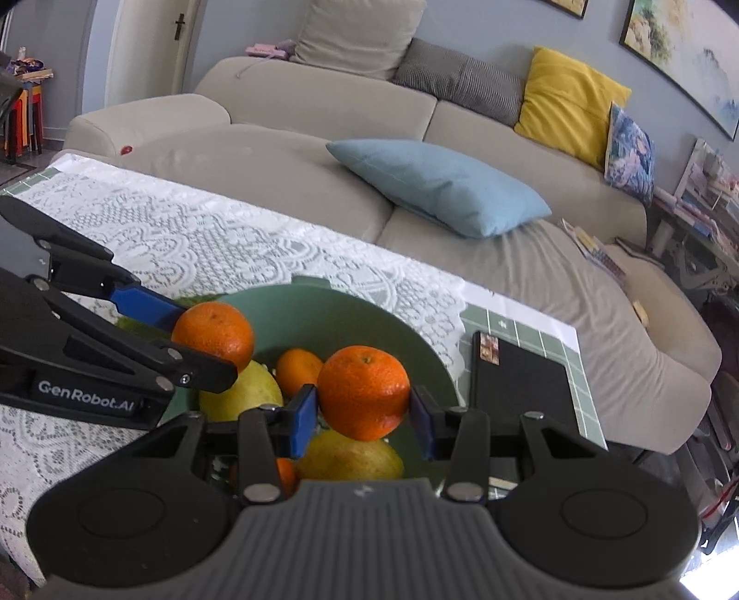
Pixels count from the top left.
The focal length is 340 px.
From where the picture was taken, pixel (600, 236) is about 1.090m away.
Between pixel (423, 82) and pixel (208, 207), the more distant from the lens is pixel (423, 82).
Looking through the camera, pixel (223, 125) is about 1.039m away.
From the camera, pixel (473, 52) is more distant than pixel (244, 357) by 0.854m.
The camera is separated from pixel (155, 304) by 0.165m.
